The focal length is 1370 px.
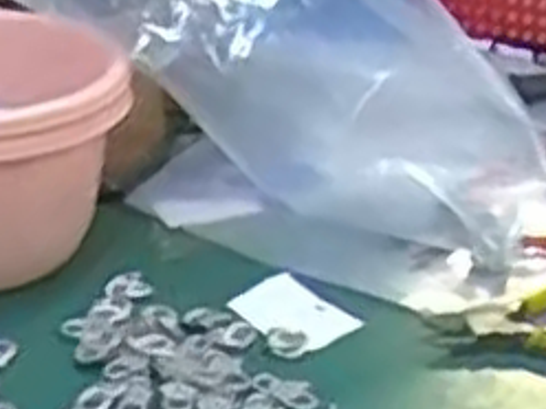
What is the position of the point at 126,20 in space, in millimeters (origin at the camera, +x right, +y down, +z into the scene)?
(-68, -86, 641)

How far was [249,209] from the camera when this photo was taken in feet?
2.36

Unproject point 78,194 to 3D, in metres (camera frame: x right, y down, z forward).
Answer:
(-0.091, -0.005, 0.643)

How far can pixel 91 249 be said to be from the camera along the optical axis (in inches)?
26.83

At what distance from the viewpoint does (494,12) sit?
972mm

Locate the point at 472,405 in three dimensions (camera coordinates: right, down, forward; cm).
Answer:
(8.4, 8.5, 57.2)

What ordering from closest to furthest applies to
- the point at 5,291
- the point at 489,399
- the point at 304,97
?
the point at 489,399, the point at 5,291, the point at 304,97

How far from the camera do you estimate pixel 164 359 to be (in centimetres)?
57.9

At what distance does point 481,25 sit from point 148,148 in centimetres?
32.0

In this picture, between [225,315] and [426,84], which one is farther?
[426,84]

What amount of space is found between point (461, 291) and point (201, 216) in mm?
145

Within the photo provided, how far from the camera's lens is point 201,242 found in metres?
0.70

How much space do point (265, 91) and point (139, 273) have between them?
0.13 m

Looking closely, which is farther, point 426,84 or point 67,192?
point 426,84

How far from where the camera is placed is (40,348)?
0.59 metres

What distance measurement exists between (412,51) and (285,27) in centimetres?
10.1

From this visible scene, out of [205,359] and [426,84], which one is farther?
[426,84]

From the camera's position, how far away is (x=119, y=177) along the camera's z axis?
0.80 metres

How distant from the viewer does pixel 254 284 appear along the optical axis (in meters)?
0.66

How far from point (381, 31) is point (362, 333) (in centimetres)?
20.8

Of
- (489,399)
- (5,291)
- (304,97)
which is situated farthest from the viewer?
(304,97)

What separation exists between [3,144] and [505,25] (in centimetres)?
48.8
